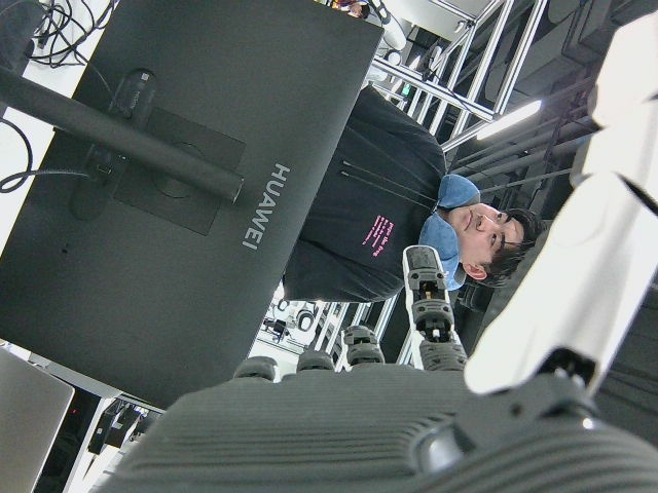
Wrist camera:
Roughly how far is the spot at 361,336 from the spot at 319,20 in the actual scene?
49.5cm.
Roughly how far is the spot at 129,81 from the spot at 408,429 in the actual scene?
60.4cm.
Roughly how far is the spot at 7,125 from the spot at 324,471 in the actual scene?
69.6cm.
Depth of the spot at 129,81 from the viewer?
57.6cm.
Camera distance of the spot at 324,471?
7.5cm.
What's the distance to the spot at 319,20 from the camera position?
59.1cm.
